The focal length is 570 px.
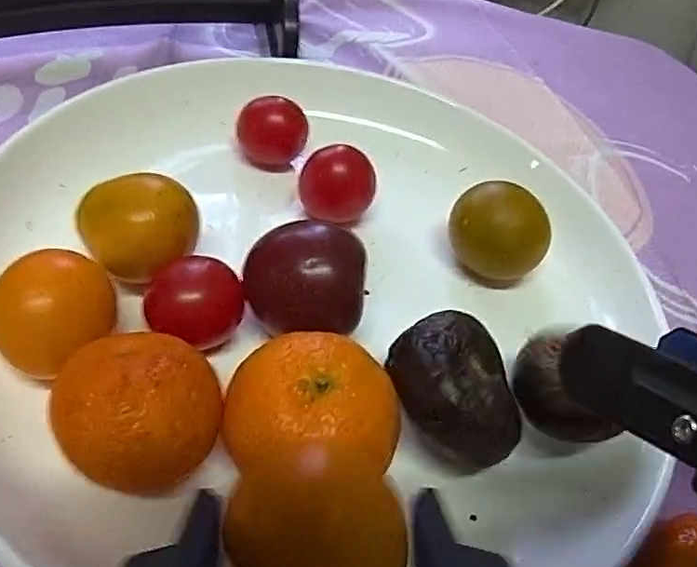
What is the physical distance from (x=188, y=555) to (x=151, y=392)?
4.5 cm

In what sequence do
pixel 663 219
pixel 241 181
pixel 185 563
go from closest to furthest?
pixel 185 563
pixel 241 181
pixel 663 219

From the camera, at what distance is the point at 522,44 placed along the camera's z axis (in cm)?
38.3

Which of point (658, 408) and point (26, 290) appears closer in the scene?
point (658, 408)

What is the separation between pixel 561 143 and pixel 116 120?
0.228 m

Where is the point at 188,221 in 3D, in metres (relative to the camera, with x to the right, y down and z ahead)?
(-0.050, -0.020, 0.175)

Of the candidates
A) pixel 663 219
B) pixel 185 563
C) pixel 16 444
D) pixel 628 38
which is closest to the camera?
pixel 185 563

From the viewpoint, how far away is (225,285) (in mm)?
165

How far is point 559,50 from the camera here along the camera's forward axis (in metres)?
0.399

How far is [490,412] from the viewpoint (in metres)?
0.145

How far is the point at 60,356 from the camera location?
137 mm

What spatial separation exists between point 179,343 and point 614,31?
114.7 centimetres

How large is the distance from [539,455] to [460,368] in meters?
0.051

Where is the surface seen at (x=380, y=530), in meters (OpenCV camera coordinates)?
(0.006, 0.043, 0.095)

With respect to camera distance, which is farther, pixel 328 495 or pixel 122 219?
pixel 122 219

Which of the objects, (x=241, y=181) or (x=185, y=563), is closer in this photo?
(x=185, y=563)

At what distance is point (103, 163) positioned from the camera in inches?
8.43

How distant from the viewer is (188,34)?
311 millimetres

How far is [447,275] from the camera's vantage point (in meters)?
0.220

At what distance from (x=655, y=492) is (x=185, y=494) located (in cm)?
13.3

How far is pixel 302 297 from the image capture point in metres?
0.162

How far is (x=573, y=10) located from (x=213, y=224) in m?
1.014

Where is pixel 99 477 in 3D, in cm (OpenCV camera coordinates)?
(-6.0, 4.6, 12.3)
